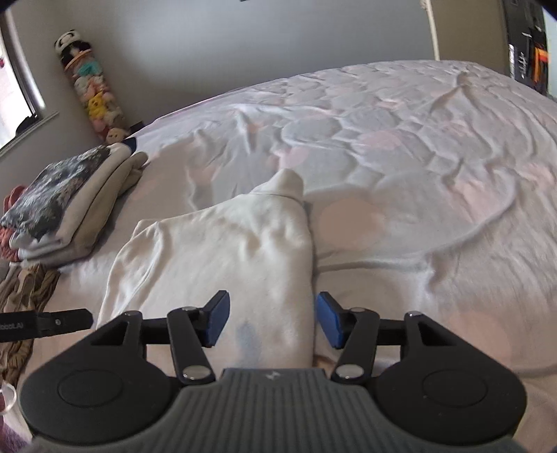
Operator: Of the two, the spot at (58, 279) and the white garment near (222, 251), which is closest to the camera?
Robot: The white garment near (222, 251).
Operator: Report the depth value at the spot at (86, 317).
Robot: 17 centimetres.
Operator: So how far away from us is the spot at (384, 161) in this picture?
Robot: 33 centimetres.
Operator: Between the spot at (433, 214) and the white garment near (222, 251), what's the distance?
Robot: 22 centimetres.
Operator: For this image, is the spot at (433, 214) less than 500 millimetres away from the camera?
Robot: Yep.
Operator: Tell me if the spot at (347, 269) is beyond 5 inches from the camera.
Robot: Yep.
